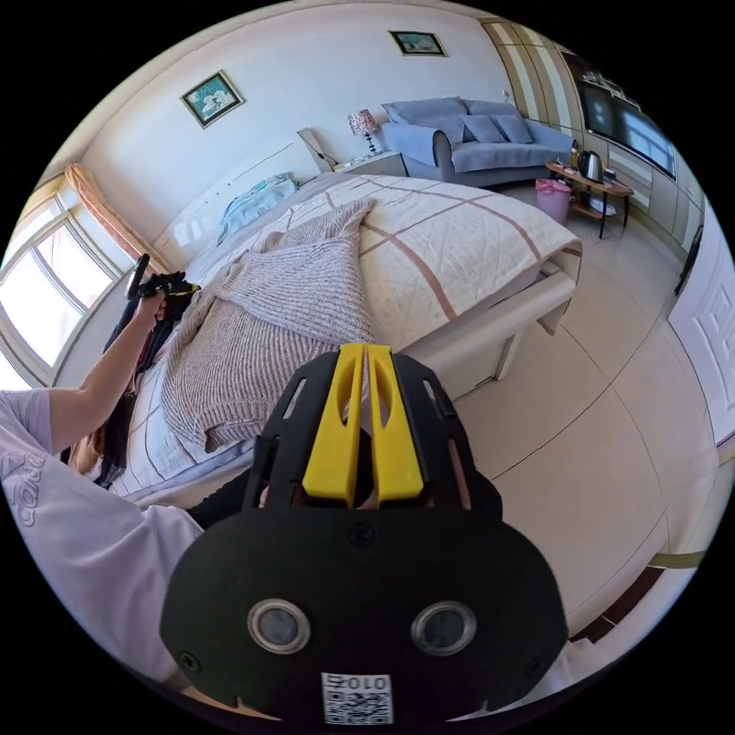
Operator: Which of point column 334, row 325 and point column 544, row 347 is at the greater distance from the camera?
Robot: Of the two, point column 334, row 325 and point column 544, row 347, the farther is point column 544, row 347.
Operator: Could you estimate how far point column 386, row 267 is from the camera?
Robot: The camera is separated from point column 386, row 267 by 0.291 m.
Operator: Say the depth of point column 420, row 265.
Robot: The camera depth at point column 420, row 265 is 0.272 m.
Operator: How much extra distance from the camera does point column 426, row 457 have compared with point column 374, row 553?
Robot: The extra depth of point column 426, row 457 over point column 374, row 553 is 0.026 m.
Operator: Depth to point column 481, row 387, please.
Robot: In camera coordinates, point column 481, row 387 has a depth of 0.750 m.
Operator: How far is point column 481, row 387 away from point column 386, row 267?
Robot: The straight-line distance between point column 481, row 387 and point column 386, row 267 is 0.647 m.
